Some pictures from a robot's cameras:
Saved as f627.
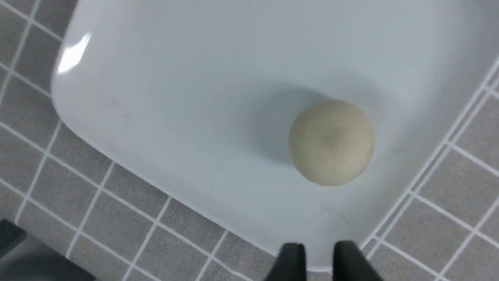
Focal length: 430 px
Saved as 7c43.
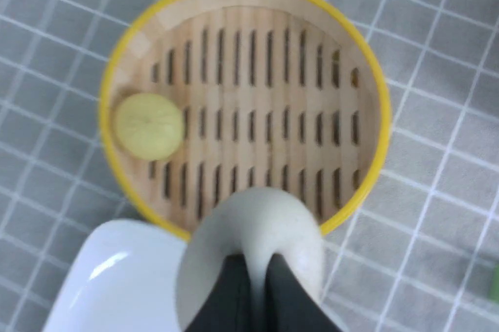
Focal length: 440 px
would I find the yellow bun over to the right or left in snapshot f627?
right
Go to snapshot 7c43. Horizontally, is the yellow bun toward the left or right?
left
